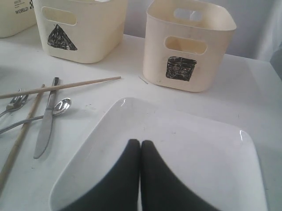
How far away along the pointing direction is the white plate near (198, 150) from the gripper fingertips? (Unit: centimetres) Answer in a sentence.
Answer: Projected onto the approach axis, the distance from the fingertips to the white plate near (198, 150) comes to 19 centimetres.
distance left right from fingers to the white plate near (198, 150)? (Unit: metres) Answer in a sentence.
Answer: The lateral shift required before the jaws line up with the white plate near (198, 150) is 0.09 metres to the right.
